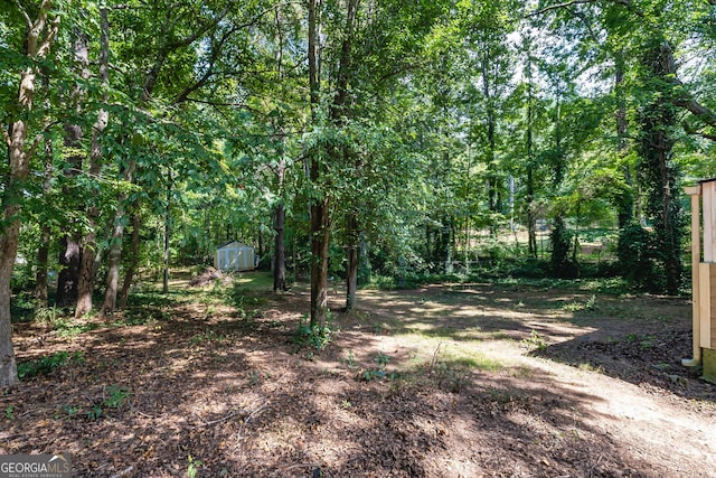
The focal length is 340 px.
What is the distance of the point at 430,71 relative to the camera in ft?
21.5

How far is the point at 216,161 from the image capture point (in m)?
3.19

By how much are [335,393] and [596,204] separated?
51.6 feet

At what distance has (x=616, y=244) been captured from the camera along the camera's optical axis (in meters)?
14.1

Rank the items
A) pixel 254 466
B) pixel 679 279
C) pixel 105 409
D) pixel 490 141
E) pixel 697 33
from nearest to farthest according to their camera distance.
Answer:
pixel 254 466 < pixel 105 409 < pixel 697 33 < pixel 679 279 < pixel 490 141

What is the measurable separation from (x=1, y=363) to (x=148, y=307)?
5.13 meters

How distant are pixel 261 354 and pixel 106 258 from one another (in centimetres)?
699

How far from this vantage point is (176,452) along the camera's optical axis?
2.55 meters

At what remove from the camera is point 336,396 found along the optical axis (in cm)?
363

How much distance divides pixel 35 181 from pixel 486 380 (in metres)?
5.61

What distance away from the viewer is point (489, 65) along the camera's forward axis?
18891 millimetres

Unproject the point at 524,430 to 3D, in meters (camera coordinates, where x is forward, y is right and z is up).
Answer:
(3.04, 1.50, -1.73)

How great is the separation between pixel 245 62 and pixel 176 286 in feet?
38.7

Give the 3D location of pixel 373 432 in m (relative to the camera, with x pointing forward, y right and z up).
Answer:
(2.97, 0.13, -1.71)

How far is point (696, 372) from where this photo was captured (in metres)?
4.56

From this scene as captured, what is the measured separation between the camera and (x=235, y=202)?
3.54m

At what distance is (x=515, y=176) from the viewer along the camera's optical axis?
68.4ft

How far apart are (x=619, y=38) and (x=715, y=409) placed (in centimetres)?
1050

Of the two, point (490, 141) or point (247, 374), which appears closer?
point (247, 374)

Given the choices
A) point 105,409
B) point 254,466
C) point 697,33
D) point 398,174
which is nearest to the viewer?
point 254,466

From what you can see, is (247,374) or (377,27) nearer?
(247,374)

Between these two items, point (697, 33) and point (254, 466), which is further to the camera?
point (697, 33)

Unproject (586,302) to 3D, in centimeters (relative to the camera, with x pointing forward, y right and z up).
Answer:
(1055, 716, -199)
